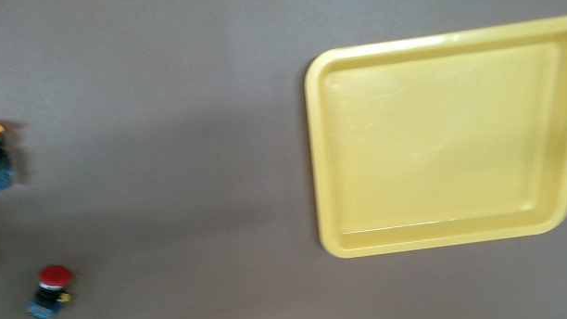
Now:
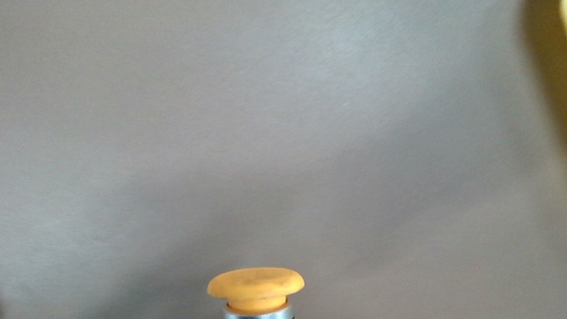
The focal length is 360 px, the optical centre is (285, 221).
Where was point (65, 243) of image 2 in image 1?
[3, 97]
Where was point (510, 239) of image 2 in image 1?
[265, 198]
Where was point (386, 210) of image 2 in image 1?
[197, 153]
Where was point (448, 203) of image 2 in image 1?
[234, 163]
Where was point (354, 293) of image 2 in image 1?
[167, 193]
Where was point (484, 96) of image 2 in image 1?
[269, 111]
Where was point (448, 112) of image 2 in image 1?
[247, 112]
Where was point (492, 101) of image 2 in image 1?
[273, 116]
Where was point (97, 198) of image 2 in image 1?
[30, 79]
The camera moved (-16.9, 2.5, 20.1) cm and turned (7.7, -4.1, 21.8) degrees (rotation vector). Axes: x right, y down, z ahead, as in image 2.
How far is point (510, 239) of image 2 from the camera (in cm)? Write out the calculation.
Same point in image 1: (265, 198)
Lens distortion: small
Without the rotation = (265, 198) rotated by (-7.7, 4.1, -21.8) degrees = (292, 250)
Disparity in x = 292 - 510 = -218 px
Pixels from centre = 292 - 285 = 7 px
Depth = (focal length * move right - pixels from centre * move ahead) / disparity = (360 * (-16.9) - 7 * 20.1) / (-218) = (-6084 - 140.7) / (-218) = -6224.7 / (-218) = 28.6 cm
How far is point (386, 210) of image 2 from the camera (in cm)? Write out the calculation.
Same point in image 1: (197, 153)
Lens distortion: small
Without the rotation = (197, 153) rotated by (-7.7, 4.1, -21.8) degrees = (215, 233)
Disparity in x = 215 - 386 = -171 px
Pixels from centre = 215 - 285 = -70 px
Depth = (focal length * move right - pixels from centre * move ahead) / disparity = (360 * (-16.9) - (-70) * 20.1) / (-171) = (-6084 - (-1407)) / (-171) = -4677 / (-171) = 27.4 cm
